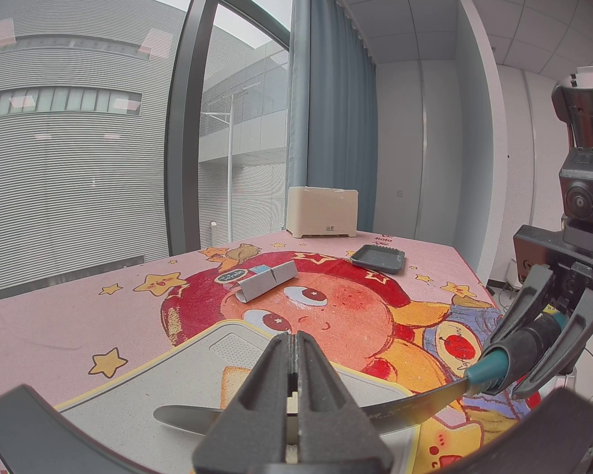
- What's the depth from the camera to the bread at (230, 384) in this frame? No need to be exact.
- 120 mm
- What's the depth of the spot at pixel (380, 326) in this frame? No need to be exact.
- 207 mm
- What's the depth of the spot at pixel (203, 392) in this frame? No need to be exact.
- 108 mm
